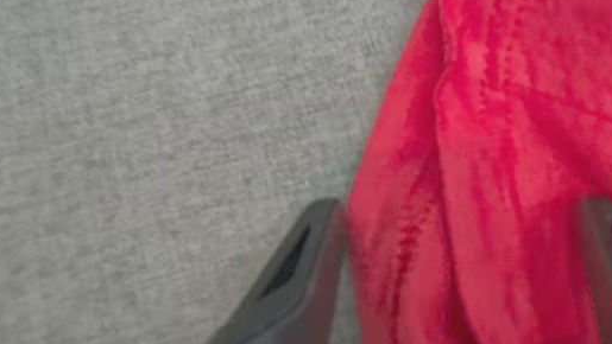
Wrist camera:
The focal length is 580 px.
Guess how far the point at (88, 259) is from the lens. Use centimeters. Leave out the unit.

10.8

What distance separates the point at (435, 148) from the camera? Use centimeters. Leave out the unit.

10.5

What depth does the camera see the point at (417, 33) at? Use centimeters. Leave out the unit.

11.1

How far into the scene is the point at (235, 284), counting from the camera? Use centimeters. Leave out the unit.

10.4

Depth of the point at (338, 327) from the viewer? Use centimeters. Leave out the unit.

10.1

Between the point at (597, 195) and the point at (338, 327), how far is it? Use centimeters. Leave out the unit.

5.2

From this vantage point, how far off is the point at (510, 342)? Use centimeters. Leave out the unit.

9.2

